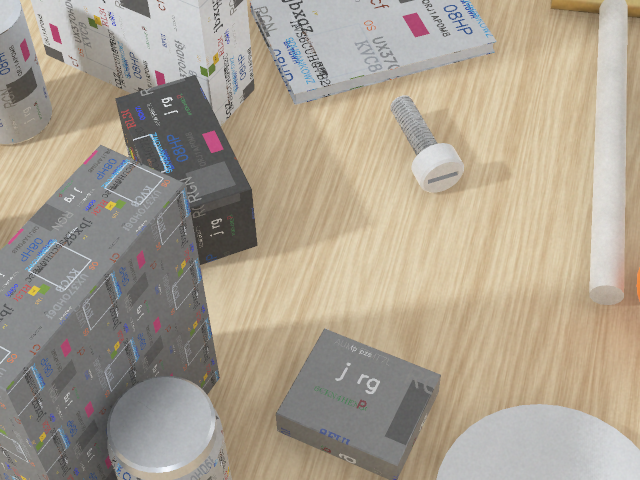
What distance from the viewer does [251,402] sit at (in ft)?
2.508

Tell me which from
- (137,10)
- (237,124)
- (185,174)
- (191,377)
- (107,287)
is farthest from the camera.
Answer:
(237,124)

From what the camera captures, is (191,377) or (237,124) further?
(237,124)

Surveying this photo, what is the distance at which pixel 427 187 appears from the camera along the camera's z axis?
2.837 feet

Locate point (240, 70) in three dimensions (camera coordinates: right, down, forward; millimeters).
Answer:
(-66, -141, 913)

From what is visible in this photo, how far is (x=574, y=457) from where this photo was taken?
729mm

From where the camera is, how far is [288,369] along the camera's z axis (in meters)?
0.780

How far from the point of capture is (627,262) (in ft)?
2.731

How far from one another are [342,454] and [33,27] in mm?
517

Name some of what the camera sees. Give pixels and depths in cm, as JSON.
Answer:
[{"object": "bolt", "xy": [430, 156], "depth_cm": 85.3}, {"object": "box", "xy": [358, 404], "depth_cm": 73.3}]

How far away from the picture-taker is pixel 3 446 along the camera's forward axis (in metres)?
0.608

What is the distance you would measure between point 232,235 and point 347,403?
0.168m

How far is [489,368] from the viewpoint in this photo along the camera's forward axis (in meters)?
0.778

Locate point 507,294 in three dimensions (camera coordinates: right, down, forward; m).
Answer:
(0.140, 0.041, 0.816)

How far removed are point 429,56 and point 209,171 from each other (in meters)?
0.257

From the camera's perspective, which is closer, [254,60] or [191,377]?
[191,377]

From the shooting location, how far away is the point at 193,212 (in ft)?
2.581

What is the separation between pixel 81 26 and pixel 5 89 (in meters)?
0.094
